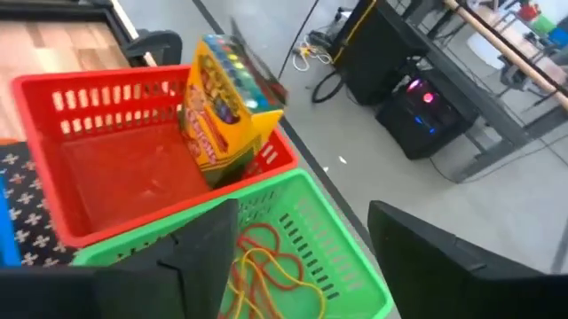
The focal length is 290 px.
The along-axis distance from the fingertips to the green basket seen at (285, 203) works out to 110 mm.
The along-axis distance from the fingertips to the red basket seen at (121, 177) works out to 102 mm.
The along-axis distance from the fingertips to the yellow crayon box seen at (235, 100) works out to 83 mm.
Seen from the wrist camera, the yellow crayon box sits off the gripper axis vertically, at 28 mm up.
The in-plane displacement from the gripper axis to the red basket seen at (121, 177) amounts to 132 mm to the left and 32 mm down.
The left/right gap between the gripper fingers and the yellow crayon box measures 39 mm to the left.
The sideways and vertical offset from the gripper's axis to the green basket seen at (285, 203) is 8 mm to the left and 58 mm down.
